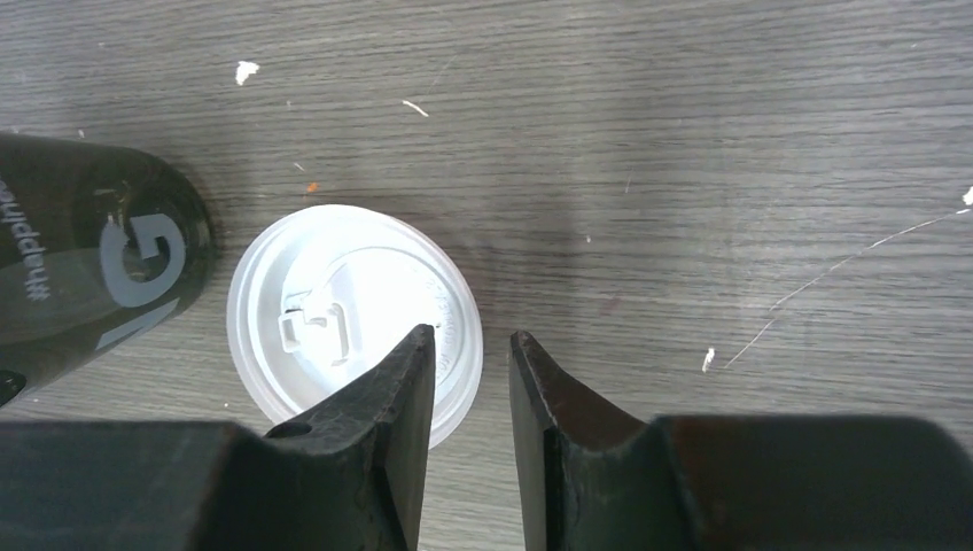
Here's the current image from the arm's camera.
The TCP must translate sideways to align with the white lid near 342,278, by 1.8 inches left.
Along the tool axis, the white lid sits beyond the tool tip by 1.3 inches.
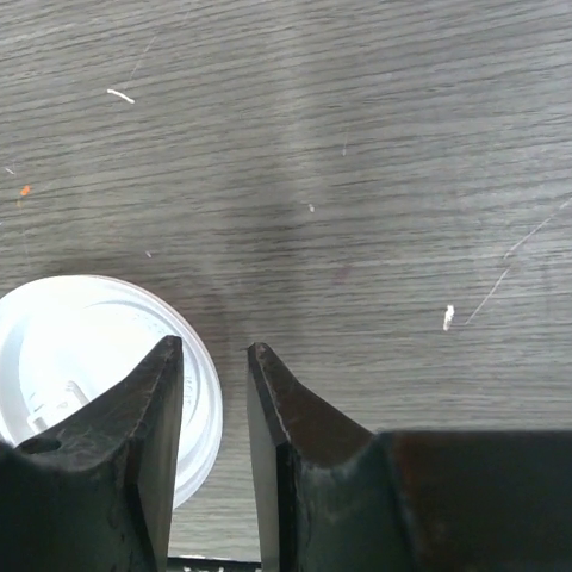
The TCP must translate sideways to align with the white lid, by 2.0 inches left.
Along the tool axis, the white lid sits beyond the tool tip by 1.0 inches.
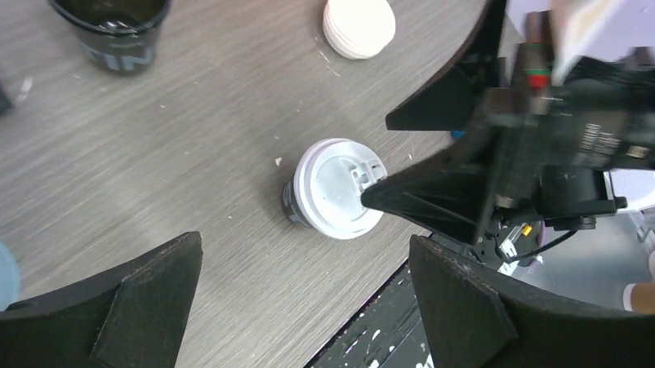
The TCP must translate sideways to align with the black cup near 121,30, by 5.5 inches left.
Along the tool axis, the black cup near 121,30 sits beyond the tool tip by 7.3 inches.
